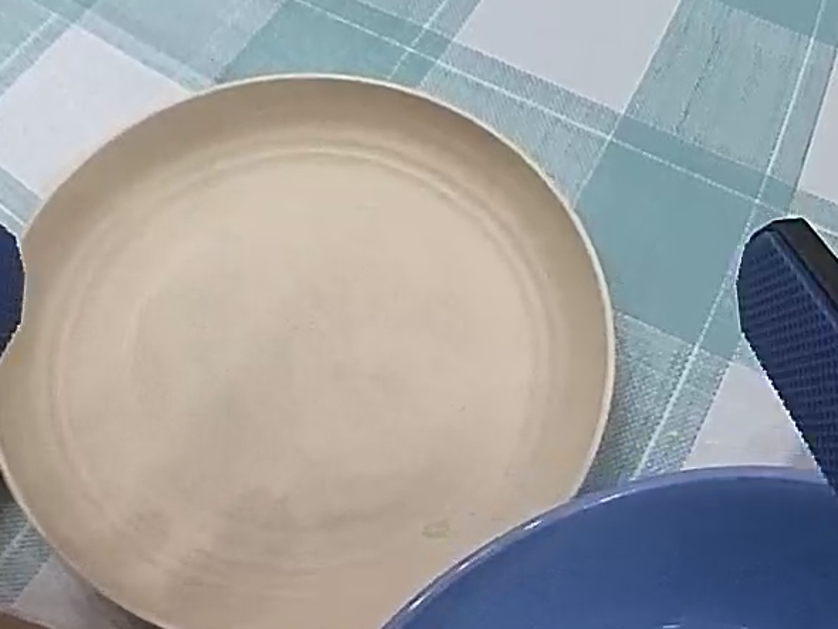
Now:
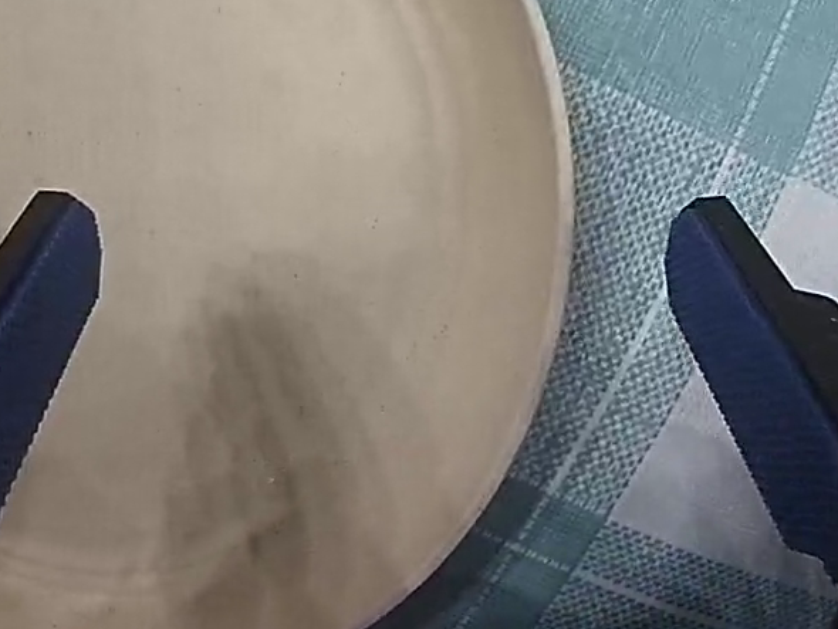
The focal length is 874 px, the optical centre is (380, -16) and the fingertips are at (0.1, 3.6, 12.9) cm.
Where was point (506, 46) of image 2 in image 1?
[584, 295]
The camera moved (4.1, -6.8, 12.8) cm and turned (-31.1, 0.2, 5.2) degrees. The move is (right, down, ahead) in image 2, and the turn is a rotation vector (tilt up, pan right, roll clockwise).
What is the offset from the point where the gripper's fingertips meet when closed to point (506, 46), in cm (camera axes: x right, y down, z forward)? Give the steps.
In image 1: (584, 295)
Lens distortion: too large to triangulate
Depth by eye ≈ 13.3 cm
Right of the camera = (x - centre x) × depth / focal length = (506 - 380) × 13.3 / 874 = 1.9 cm
Down from the camera = (y - centre y) × depth / focal length = (46 - (-16)) × 13.3 / 874 = 0.9 cm
From the fingertips = (right, down, depth) - fingertips = (1.9, 0.9, 13.3) - (0.1, 3.6, 12.9) = (1.8, -2.7, 0.4) cm
If I closed now, would that point be between the fingertips? no
